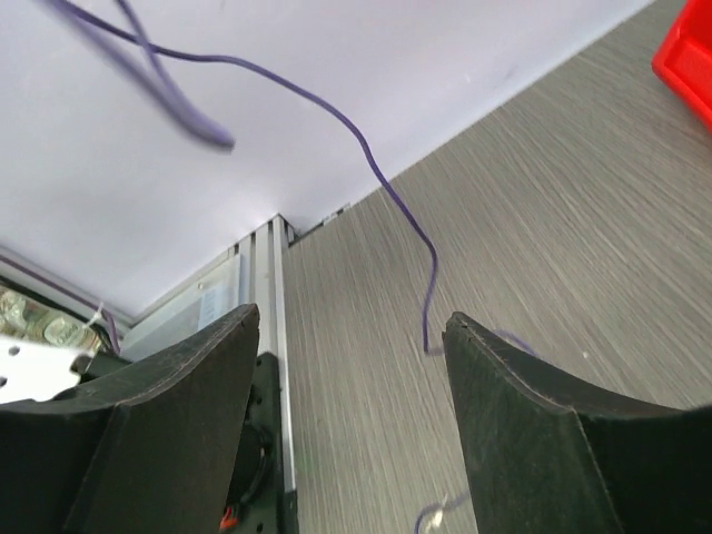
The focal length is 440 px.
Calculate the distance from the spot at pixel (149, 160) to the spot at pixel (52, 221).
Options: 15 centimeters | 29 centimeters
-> 15 centimeters
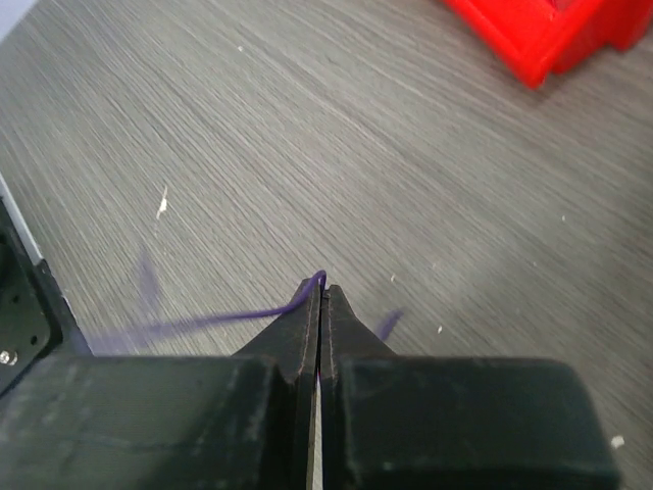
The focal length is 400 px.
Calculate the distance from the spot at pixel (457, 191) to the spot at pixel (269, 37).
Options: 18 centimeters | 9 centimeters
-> 18 centimeters
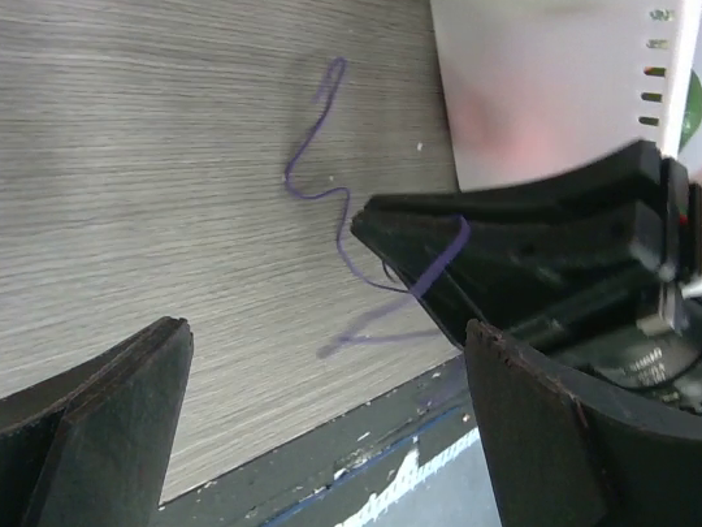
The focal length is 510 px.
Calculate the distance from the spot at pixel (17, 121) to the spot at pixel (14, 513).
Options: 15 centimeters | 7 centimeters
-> 15 centimeters
